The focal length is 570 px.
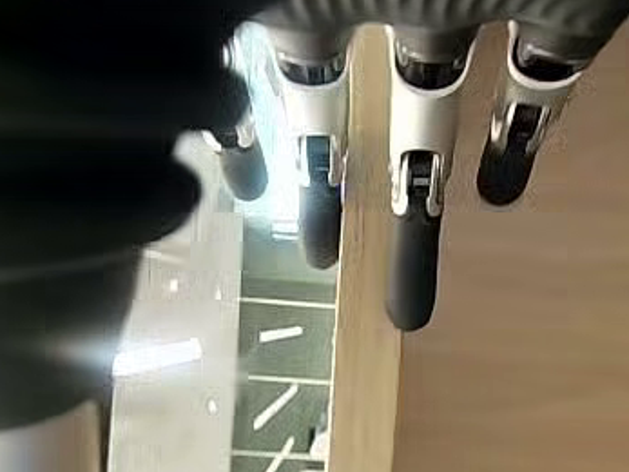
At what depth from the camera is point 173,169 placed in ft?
0.22

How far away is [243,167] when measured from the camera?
143mm

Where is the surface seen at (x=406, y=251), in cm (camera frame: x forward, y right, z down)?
(16.0, 2.5, 0.4)

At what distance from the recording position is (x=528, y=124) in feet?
0.45

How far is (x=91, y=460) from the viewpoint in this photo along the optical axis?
7.4 cm

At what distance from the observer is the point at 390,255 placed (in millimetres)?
163

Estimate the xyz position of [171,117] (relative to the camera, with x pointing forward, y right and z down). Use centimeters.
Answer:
(6.4, -1.6, -1.3)

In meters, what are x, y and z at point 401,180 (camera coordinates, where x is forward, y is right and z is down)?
(0.155, 0.023, -0.014)

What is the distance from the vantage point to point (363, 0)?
0.07 meters

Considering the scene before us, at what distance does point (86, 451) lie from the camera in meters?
0.07

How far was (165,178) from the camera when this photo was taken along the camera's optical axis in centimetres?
6.7

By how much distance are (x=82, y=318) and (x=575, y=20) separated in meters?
0.07

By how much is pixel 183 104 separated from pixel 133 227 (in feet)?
0.05

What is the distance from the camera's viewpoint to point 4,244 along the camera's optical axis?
5.6 centimetres

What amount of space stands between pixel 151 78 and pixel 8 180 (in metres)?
0.02
